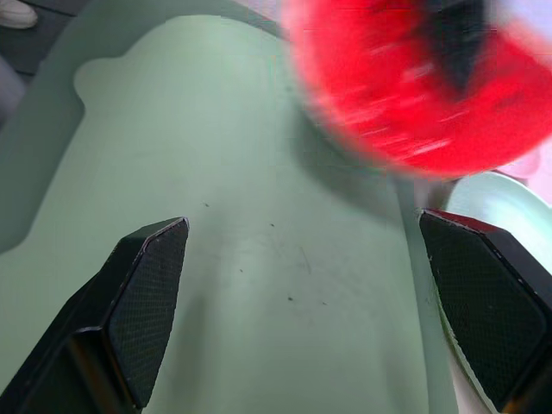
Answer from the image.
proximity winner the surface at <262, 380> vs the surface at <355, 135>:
the surface at <262, 380>
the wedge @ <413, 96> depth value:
6.8 inches
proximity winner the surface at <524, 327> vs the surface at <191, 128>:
the surface at <524, 327>
